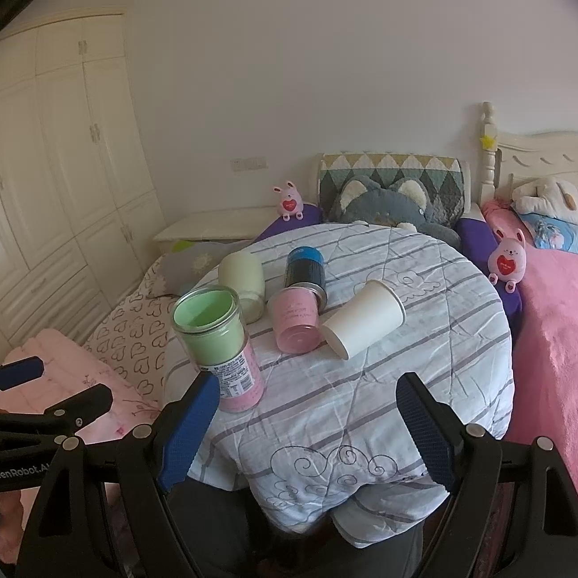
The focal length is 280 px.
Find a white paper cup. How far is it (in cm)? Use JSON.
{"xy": [363, 318], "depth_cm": 31.3}
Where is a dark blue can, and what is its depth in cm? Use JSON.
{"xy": [306, 268], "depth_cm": 40.3}
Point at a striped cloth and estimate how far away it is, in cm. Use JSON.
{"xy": [423, 355], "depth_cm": 31.2}
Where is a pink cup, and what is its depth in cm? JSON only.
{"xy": [296, 324], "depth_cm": 32.2}
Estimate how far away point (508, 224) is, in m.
0.889
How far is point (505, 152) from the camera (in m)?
0.867
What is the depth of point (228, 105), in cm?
125.0
